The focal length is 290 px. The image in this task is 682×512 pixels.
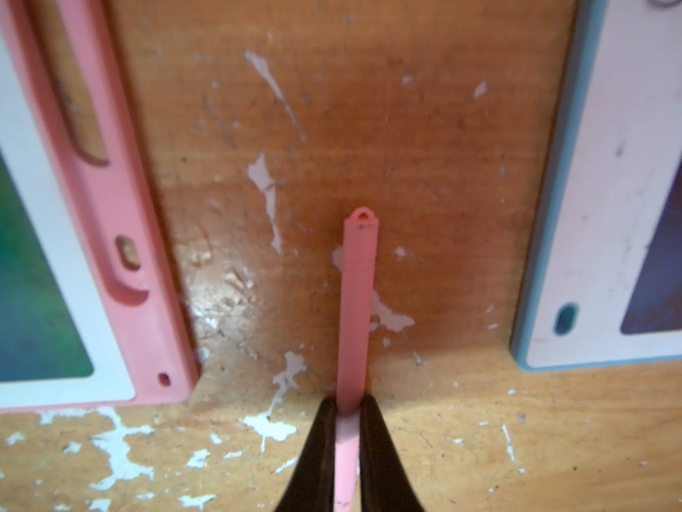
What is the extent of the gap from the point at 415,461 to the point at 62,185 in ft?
0.433

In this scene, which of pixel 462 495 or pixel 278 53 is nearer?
pixel 278 53

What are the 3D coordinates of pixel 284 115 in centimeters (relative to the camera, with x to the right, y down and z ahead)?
(-1.3, -2.9, 6.4)

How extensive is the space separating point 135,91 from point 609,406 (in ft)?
0.554

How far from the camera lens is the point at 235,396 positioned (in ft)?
0.307

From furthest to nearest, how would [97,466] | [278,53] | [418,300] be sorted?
[97,466]
[418,300]
[278,53]

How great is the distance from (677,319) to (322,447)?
0.360 ft

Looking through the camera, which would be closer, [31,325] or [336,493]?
[31,325]

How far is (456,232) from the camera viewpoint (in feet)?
0.246

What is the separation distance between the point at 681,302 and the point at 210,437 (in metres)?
0.152

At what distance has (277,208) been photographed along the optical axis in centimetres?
7.2

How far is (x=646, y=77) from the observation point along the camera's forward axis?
59mm

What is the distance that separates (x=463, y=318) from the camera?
0.279ft

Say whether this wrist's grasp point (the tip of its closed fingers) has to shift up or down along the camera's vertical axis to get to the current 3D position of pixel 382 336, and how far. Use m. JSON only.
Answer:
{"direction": "up", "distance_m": 0.026}

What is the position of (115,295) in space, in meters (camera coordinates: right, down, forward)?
(-0.058, 0.009, 0.076)

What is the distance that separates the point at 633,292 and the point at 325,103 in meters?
0.097

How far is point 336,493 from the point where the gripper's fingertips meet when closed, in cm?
4.0

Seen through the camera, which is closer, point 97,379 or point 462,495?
point 97,379

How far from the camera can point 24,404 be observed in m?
0.088

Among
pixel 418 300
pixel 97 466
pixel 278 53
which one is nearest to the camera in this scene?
pixel 278 53

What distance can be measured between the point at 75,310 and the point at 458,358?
108 millimetres

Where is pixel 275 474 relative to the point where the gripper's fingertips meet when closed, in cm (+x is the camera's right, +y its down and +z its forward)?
(-2.8, 2.6, 1.2)

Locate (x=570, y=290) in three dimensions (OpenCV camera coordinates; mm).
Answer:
(64, 9, 78)

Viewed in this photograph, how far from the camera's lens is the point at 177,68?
2.38 inches

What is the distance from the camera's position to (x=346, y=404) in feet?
0.297

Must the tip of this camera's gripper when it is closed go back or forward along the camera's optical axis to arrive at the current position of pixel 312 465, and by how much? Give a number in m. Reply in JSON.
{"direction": "back", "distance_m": 0.028}

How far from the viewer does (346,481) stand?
109mm
